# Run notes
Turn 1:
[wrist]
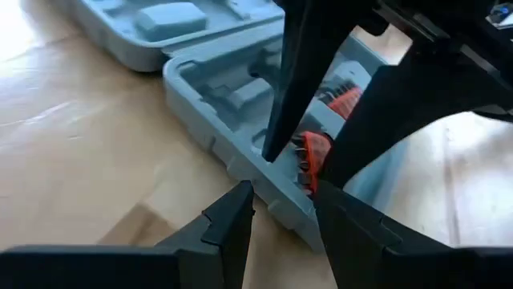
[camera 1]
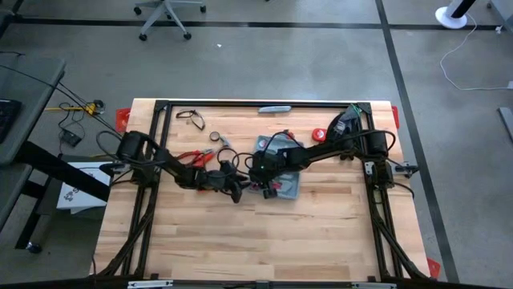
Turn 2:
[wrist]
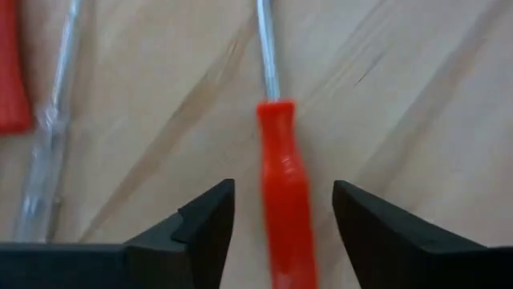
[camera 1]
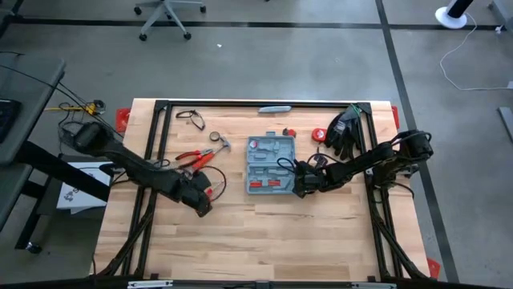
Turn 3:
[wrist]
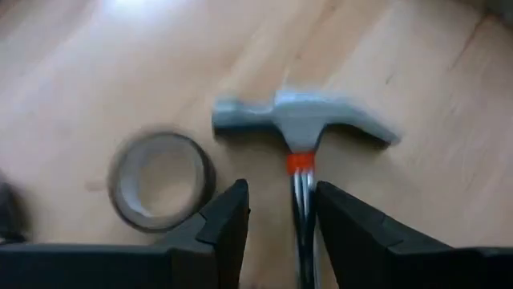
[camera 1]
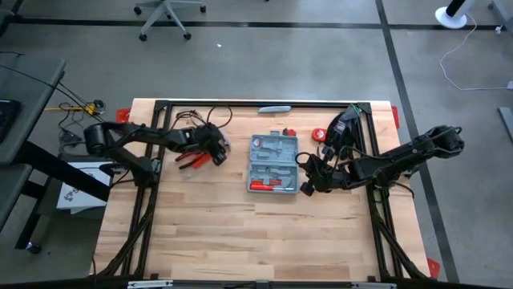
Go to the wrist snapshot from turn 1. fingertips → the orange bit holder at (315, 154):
4.9 cm
